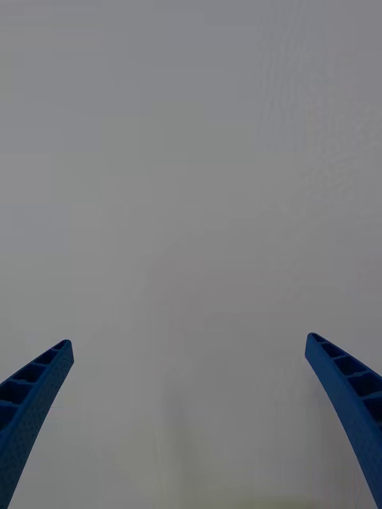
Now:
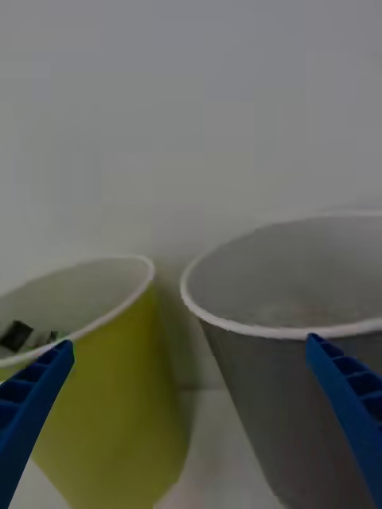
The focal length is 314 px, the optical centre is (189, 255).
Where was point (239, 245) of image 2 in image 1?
out of view
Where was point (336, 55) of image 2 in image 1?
out of view
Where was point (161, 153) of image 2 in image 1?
out of view
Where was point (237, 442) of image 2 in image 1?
out of view
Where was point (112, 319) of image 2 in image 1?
out of view
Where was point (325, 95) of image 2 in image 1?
out of view
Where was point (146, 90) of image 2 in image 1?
out of view
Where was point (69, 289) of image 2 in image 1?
out of view
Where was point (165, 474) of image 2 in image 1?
out of view
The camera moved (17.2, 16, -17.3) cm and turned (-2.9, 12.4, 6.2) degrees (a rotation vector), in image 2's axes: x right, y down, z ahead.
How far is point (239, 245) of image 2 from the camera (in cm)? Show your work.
In image 1: out of view, so can't triangulate
Depth by eye ≈ 32.9 cm
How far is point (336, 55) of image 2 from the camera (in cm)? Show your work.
In image 1: out of view, so can't triangulate
Depth by eye ≈ 25.7 cm
